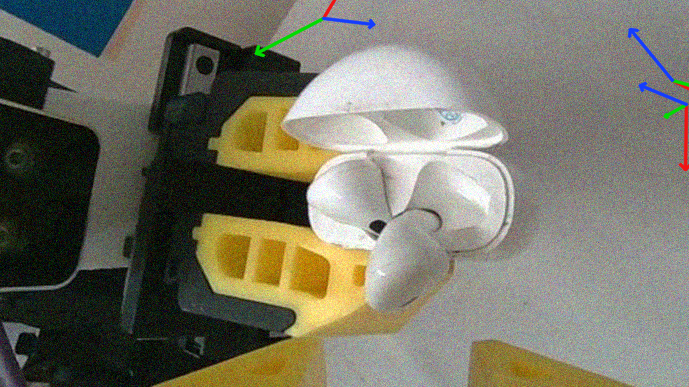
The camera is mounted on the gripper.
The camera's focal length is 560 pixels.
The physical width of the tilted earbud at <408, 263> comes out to 0.6 inches.
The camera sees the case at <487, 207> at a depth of 4.1 inches.
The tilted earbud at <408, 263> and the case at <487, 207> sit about 0.7 inches from each other.
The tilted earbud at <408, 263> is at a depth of 3.9 inches.
